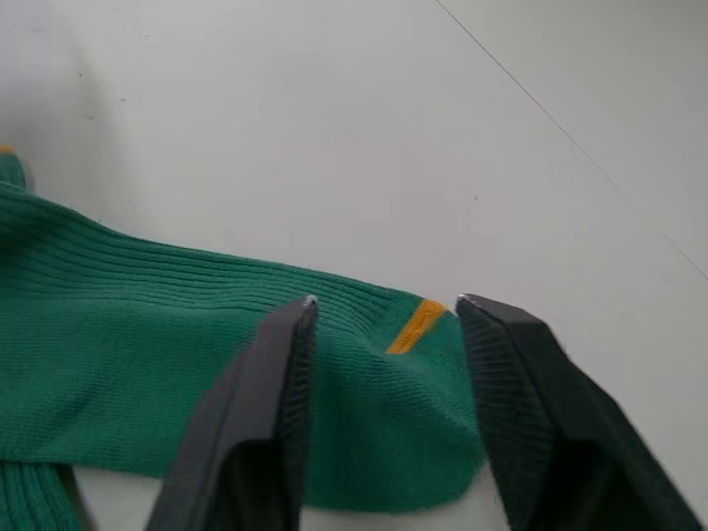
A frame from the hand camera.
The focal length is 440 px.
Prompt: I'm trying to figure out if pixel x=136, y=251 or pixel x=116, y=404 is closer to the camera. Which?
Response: pixel x=116, y=404

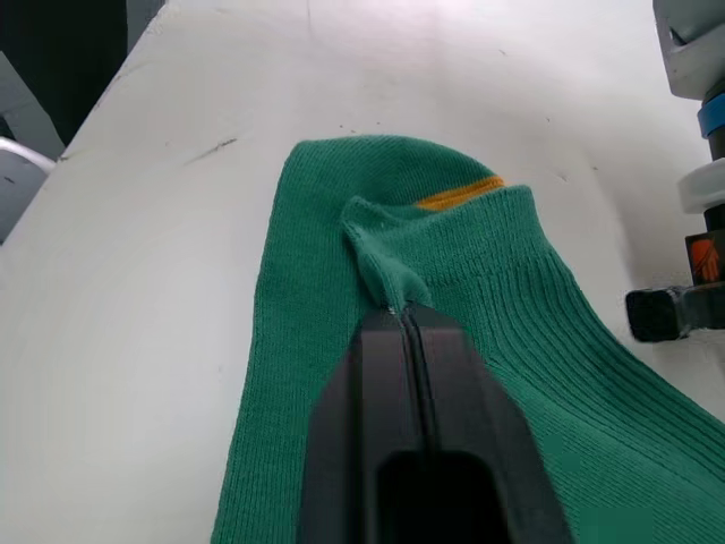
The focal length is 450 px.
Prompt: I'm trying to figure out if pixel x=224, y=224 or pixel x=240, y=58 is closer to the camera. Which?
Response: pixel x=224, y=224

